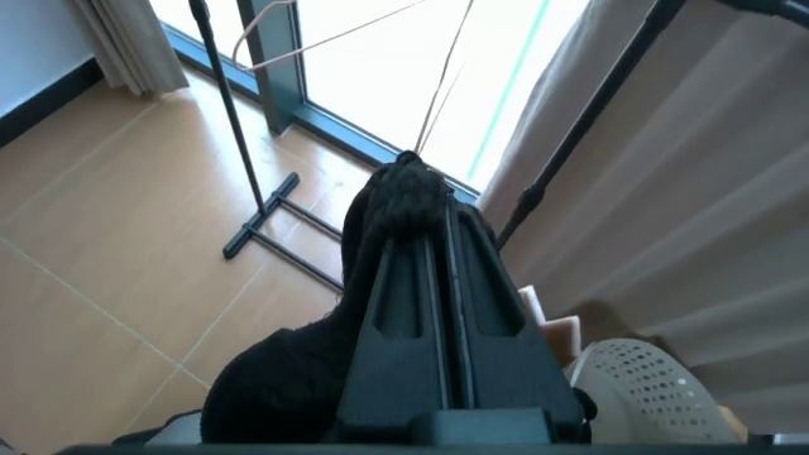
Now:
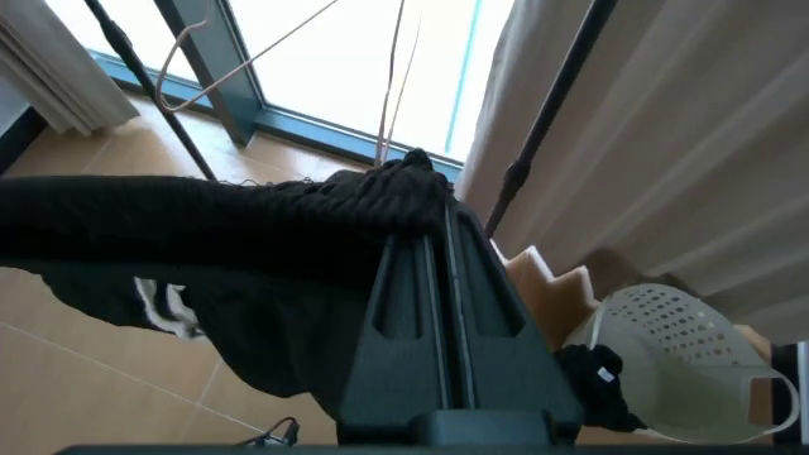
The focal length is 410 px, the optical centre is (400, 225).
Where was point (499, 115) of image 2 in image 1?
[525, 147]
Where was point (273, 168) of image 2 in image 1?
[300, 160]
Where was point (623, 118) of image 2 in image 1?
[639, 171]
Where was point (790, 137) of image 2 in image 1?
[791, 218]
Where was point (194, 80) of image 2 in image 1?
[245, 65]
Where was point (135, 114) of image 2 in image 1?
[185, 85]
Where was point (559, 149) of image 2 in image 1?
[574, 191]
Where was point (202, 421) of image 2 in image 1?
[179, 383]
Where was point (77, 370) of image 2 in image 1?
[73, 308]
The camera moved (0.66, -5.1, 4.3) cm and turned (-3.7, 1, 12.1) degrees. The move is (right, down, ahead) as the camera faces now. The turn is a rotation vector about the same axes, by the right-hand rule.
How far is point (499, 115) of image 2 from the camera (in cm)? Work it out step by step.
Same point in image 1: (525, 147)
Lens distortion: small
With the camera's turn undone = (525, 147) rotated by (3.7, -1, -12.1) degrees = (497, 96)
Parallax in y = 96 - 115 = -19 px
Pixels from centre = 96 - 225 = -129 px
Depth = (focal length * move down - pixels from centre * move ahead) / parallax = (410 * (-5.1) - (-129) * 4.3) / (-19) = (-2091 - (-554.7)) / (-19) = -1536.3 / (-19) = 80.9 cm
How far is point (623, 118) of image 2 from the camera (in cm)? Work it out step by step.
Same point in image 1: (639, 171)
Lens distortion: small
With the camera's turn undone = (639, 171) rotated by (3.7, -1, -12.1) degrees = (614, 96)
Parallax in y = 96 - 118 = -22 px
Pixels from centre = 96 - 225 = -129 px
Depth = (focal length * move down - pixels from centre * move ahead) / parallax = (410 * (-5.1) - (-129) * 4.3) / (-22) = (-2091 - (-554.7)) / (-22) = -1536.3 / (-22) = 69.8 cm
